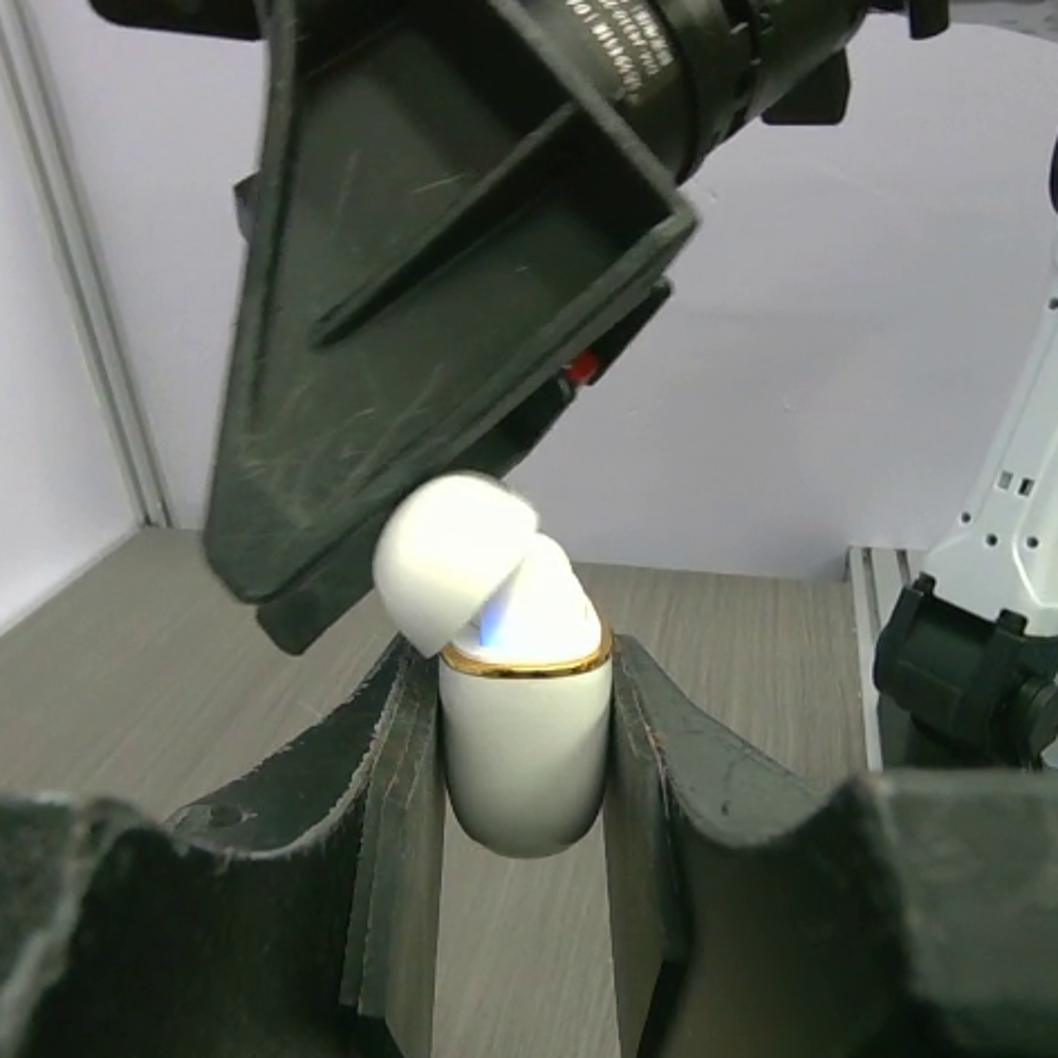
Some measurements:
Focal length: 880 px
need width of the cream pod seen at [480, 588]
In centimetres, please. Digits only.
2.4
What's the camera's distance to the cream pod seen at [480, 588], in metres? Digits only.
0.111
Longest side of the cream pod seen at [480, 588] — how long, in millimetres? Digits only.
52
